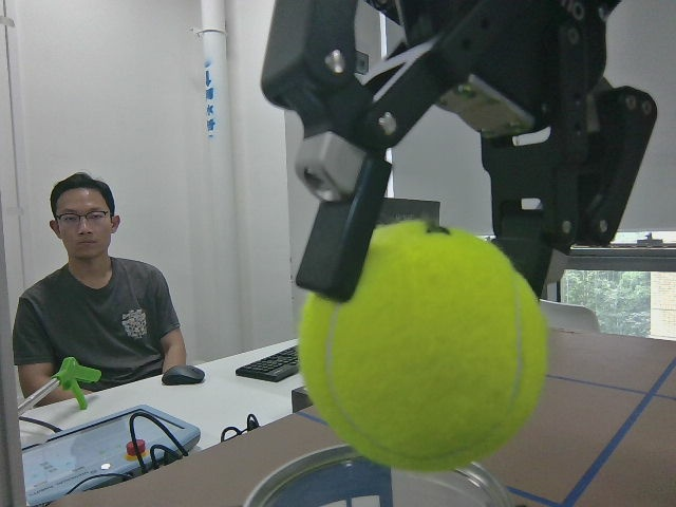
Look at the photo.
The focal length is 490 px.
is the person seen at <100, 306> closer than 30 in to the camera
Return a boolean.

False

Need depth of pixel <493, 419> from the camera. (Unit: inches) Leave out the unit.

5

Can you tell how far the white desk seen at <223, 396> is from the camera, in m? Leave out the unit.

1.13

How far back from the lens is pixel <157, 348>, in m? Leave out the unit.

1.67

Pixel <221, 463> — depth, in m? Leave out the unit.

0.60

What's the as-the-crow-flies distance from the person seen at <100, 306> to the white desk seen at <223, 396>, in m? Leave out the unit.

0.69

